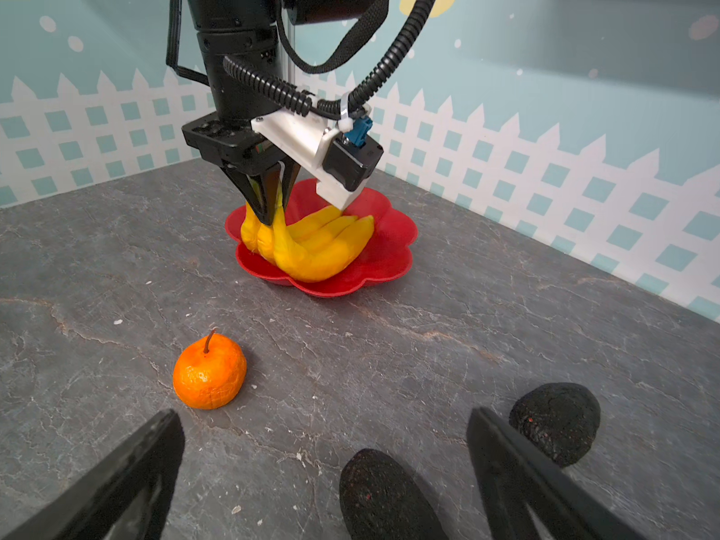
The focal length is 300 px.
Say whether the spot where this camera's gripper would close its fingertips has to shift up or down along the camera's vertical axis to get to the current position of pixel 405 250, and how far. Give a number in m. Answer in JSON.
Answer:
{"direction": "up", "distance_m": 0.071}

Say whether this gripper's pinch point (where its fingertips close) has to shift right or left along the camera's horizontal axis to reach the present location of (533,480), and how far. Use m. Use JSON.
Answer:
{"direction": "right", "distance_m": 0.049}

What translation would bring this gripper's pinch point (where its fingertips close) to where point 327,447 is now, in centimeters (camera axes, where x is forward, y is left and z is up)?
(16.1, 1.6, -9.2)

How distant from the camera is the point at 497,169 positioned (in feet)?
1.89

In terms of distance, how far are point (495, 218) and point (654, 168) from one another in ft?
0.70

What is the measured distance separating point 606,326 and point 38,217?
0.81 metres

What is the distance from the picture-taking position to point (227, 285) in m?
0.37

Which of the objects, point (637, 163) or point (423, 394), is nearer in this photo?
point (423, 394)

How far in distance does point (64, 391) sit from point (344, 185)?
0.991 ft

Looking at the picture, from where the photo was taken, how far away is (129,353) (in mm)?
282

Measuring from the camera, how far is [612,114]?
1.499 feet

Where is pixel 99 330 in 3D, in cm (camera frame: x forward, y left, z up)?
(29.3, 27.7, -6.1)

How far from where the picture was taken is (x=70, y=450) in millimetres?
218

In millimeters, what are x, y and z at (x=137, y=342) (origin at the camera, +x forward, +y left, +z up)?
(292, 232, -70)

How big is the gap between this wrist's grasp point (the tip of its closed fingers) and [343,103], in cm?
16.9

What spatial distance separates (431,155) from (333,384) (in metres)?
0.50

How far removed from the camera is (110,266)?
0.36m

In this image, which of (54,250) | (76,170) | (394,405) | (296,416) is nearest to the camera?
(296,416)

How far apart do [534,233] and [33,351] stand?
721mm

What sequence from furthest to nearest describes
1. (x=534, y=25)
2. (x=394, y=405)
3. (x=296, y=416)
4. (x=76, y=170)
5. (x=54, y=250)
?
(x=76, y=170), (x=534, y=25), (x=54, y=250), (x=394, y=405), (x=296, y=416)

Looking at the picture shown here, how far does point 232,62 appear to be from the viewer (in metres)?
0.18

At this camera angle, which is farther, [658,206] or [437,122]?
[437,122]

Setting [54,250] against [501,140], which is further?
[501,140]

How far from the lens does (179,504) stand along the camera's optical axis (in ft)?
0.69

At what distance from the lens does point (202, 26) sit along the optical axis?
18.1 cm

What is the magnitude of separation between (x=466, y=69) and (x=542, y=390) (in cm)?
49.4

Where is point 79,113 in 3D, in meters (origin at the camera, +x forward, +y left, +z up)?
(0.489, 0.516, 0.271)
